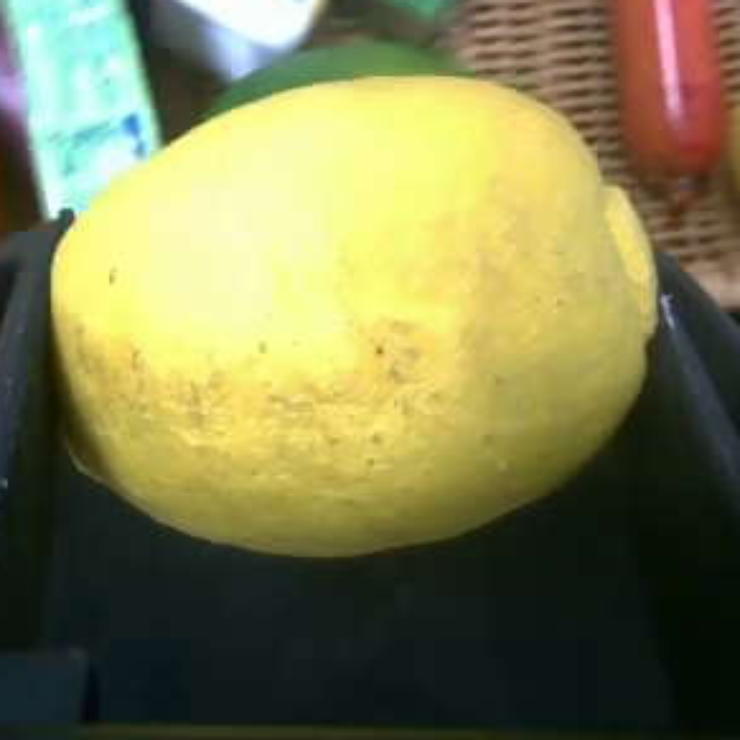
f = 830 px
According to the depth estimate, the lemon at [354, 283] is 8.1 cm from the camera.
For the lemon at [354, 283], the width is 7.0 cm.
